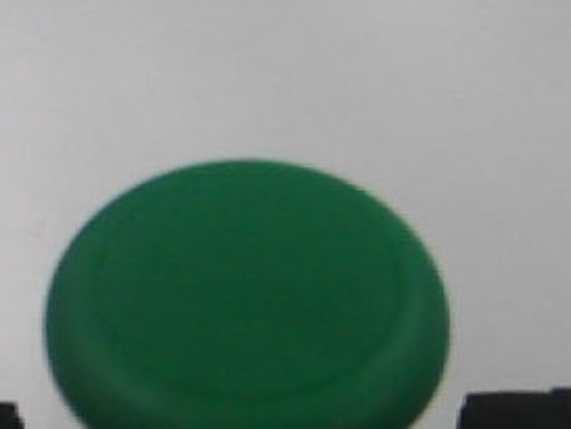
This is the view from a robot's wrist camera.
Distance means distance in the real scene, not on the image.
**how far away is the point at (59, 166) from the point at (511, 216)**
Around 0.097 m

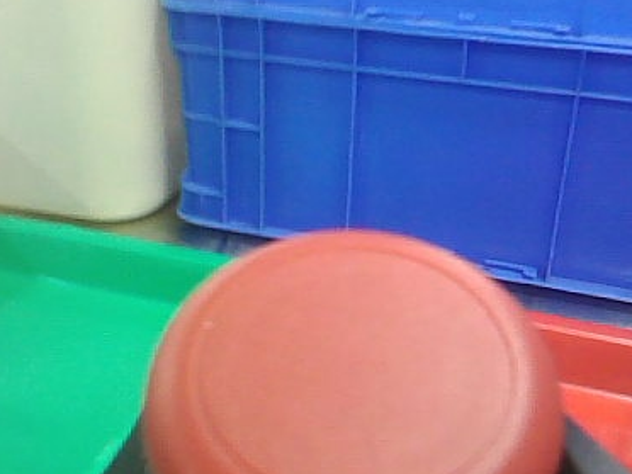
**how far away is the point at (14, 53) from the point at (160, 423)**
Around 0.549 m

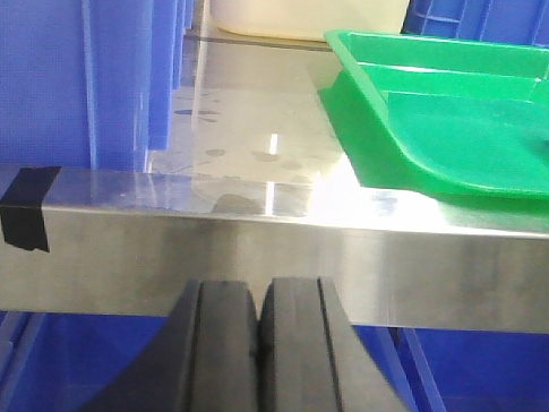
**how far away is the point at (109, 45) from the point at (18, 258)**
Around 0.101 m

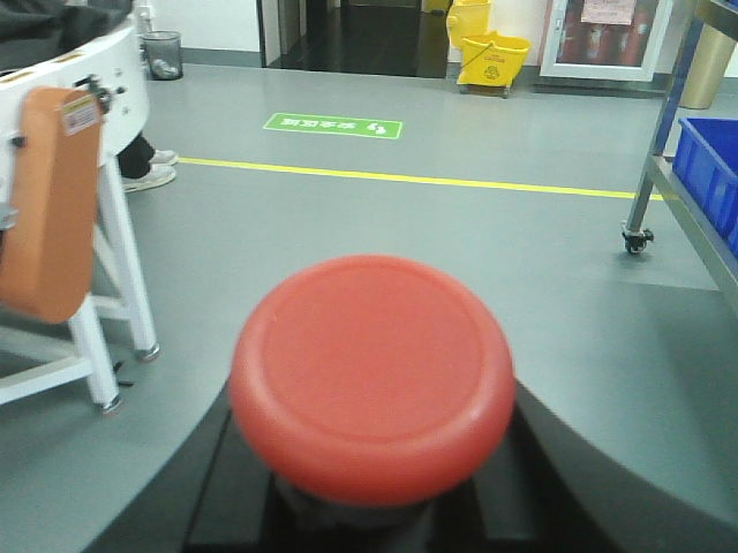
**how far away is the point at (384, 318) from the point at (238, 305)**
Around 1.798 m

